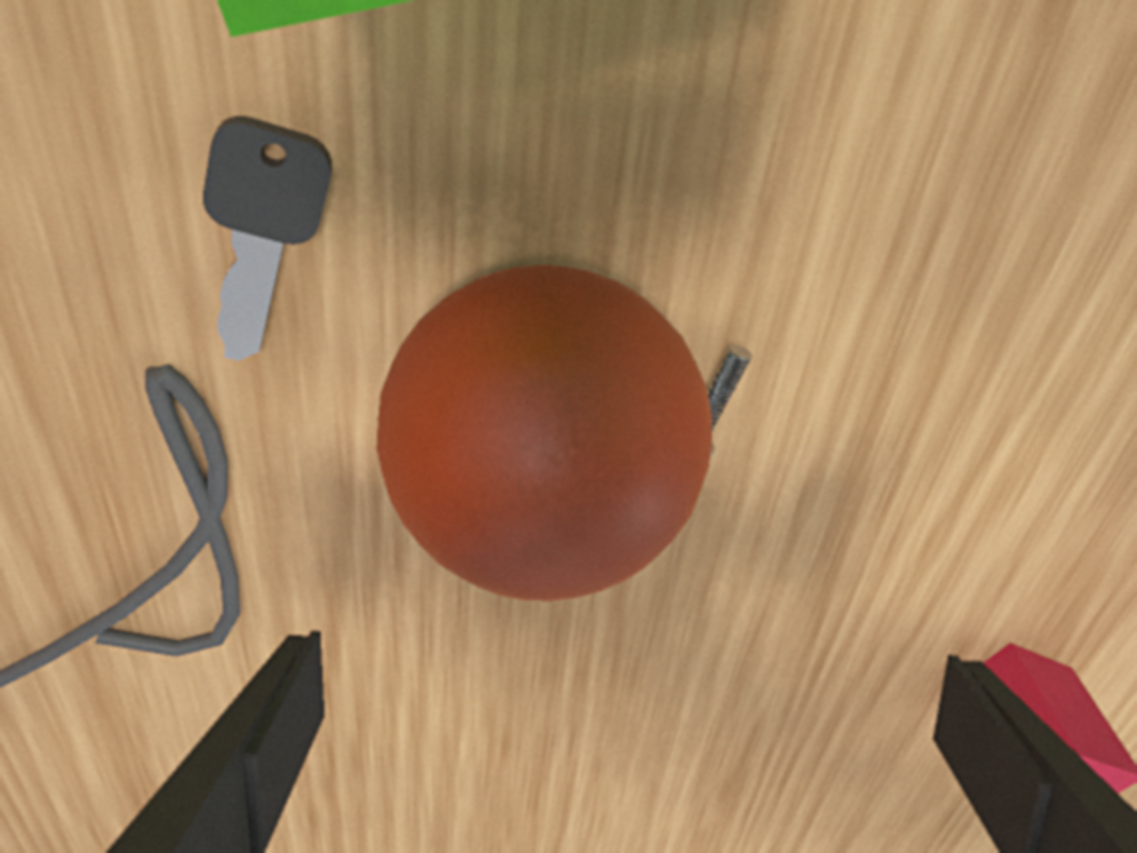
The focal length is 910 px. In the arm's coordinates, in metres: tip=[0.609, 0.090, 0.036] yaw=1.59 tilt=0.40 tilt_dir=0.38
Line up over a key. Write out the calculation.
Key: pixel (260, 215)
Spot straight below the gripper: (607, 572)
Gap right in the picture ≈ -0.052 m
Gap up in the picture ≈ 0.036 m
Picture right, in the arm's axes = (cos(yaw), sin(yaw)) = (cos(1.59), sin(1.59)) = (-0.019, 1.000)
Picture up, in the arm's axes = (-sin(yaw), cos(yaw)) = (-1.000, -0.019)
Move = gap right · picture right + gap up · picture up = -0.052 · (-0.019, 1.000) + 0.036 · (-1.000, -0.019) = (-0.035, -0.053) m
Target = tip + move = (0.609, 0.090) + (-0.035, -0.053) = (0.574, 0.037) m
Length of the move = √((-0.035)² + (-0.053)²) = 0.064 m
Lined up before the move (within 0.02 m)? 0.064 ≥ 0.02, so no
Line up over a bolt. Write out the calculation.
Bolt: pixel (727, 381)
Spot straight below the gripper: (607, 572)
Gap right in the picture ≈ 0.032 m
Gap up in the picture ≈ -0.002 m
Picture right, in the arm's axes = (cos(yaw), sin(yaw)) = (cos(1.59), sin(1.59)) = (-0.019, 1.000)
Picture up, in the arm's axes = (-sin(yaw), cos(yaw)) = (-1.000, -0.019)
Move = gap right · picture right + gap up · picture up = 0.032 · (-0.019, 1.000) + (-0.002) · (-1.000, -0.019) = (0.001, 0.032) m
Target = tip + move = (0.609, 0.090) + (0.001, 0.032) = (0.610, 0.122) m
Length of the move = √(0.001² + 0.032²) = 0.032 m
Lined up before the move (within 0.02 m)? 0.032 ≥ 0.02, so no
